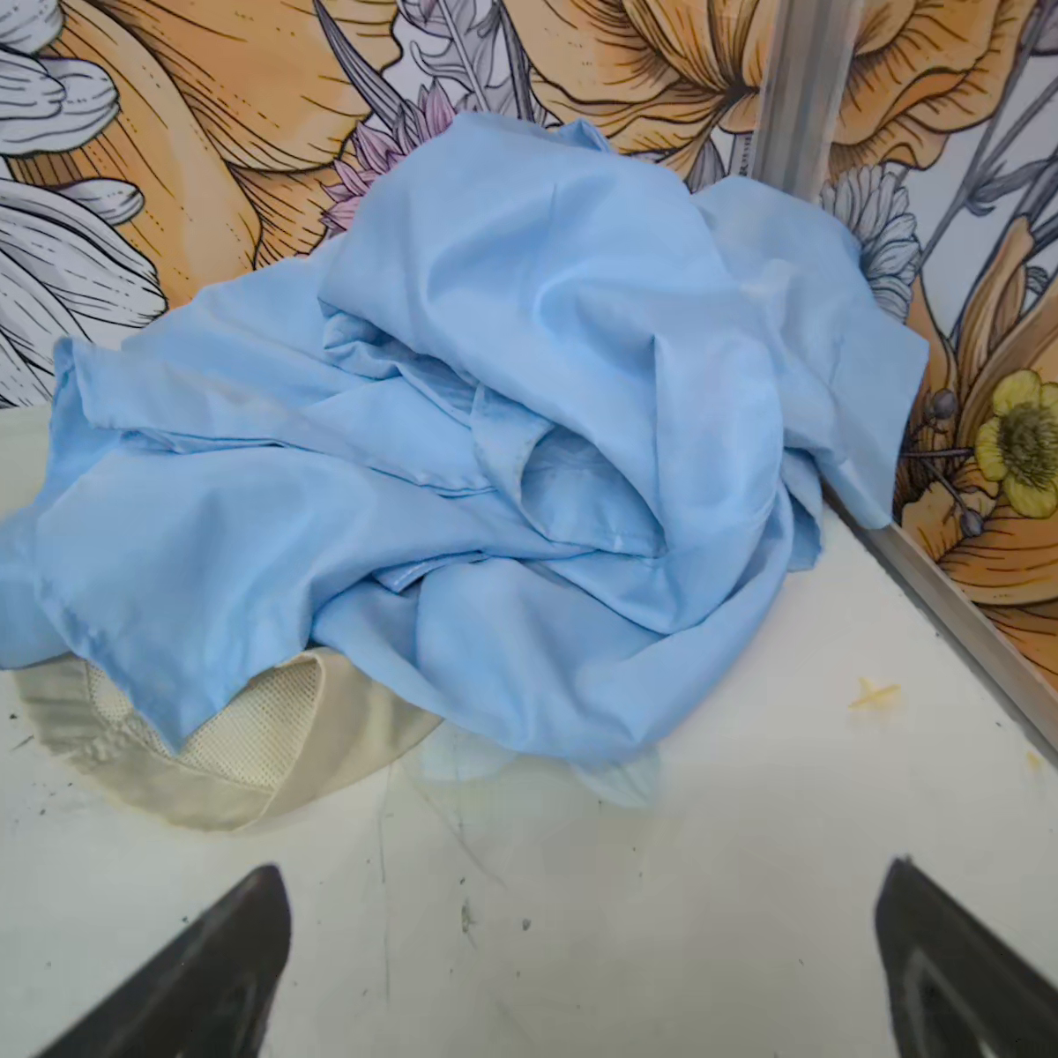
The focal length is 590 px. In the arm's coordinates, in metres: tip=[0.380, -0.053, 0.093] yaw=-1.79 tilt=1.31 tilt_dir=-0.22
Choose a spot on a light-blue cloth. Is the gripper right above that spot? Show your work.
Light-blue cloth: pixel (484, 439)
Going straight down, the gripper lands at: (577, 1041)
Gap right in the picture ≈ -0.037 m
Gap up in the picture ≈ 0.175 m
Picture right, in the arm's axes = (cos(yaw), sin(yaw)) = (cos(-1.79), sin(-1.79)) = (-0.217, -0.976)
Picture up, in the arm's axes = (-sin(yaw), cos(yaw)) = (0.976, -0.217)
Move = gap right * picture right + gap up * picture up = -0.037 * (-0.217, -0.976) + 0.175 * (0.976, -0.217) = (0.179, -0.002) m
Target = tip + move = (0.380, -0.053) + (0.179, -0.002) = (0.559, -0.055) m
Length of the move = sqrt(0.179^2 + (-0.002)^2) = 0.179 m
Lined up (within 0.02 m)? 0.179 >= 0.02, so no
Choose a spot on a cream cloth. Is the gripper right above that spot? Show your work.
Cream cloth: pixel (228, 761)
Going straight down, the gripper lands at: (577, 1041)
Gap right in the picture ≈ -0.121 m
Gap up in the picture ≈ 0.074 m
Picture right, in the arm's axes = (cos(yaw), sin(yaw)) = (cos(-1.79), sin(-1.79)) = (-0.217, -0.976)
Picture up, in the arm's axes = (-sin(yaw), cos(yaw)) = (0.976, -0.217)
Move = gap right * picture right + gap up * picture up = -0.121 * (-0.217, -0.976) + 0.074 * (0.976, -0.217) = (0.098, 0.102) m
Target = tip + move = (0.380, -0.053) + (0.098, 0.102) = (0.478, 0.049) m
Length of the move = sqrt(0.098^2 + 0.102^2) = 0.141 m
Lined up (within 0.02 m)? 0.141 >= 0.02, so no
